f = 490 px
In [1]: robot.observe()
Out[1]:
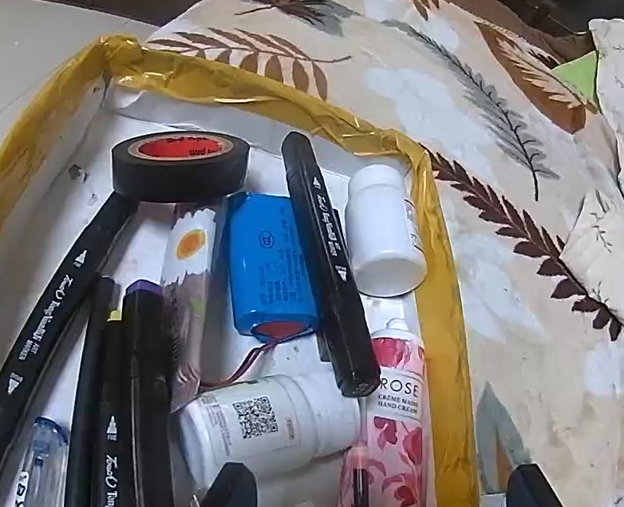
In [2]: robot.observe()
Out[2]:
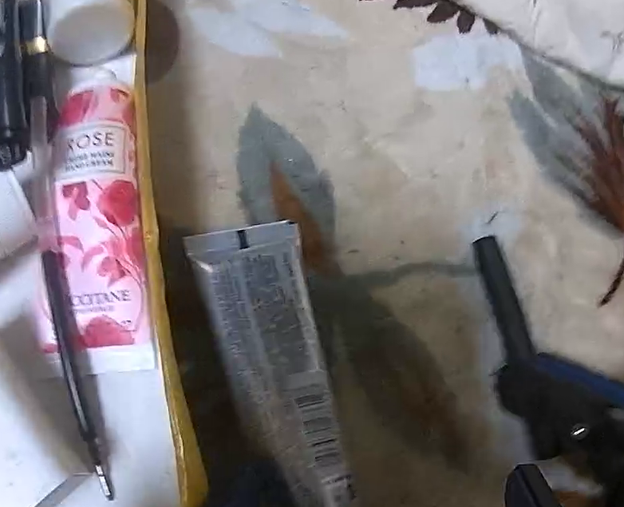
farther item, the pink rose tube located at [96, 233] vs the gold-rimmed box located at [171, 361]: the pink rose tube
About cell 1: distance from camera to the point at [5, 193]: 0.157 metres
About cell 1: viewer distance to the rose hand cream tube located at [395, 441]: 0.172 metres
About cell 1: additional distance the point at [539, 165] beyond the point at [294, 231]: 0.151 metres
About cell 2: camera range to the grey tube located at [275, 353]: 0.137 metres
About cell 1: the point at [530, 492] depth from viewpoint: 0.086 metres
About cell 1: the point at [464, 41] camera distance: 0.481 metres
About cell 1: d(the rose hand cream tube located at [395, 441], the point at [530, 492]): 0.089 metres
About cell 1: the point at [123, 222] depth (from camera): 0.194 metres
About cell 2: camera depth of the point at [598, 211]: 0.198 metres
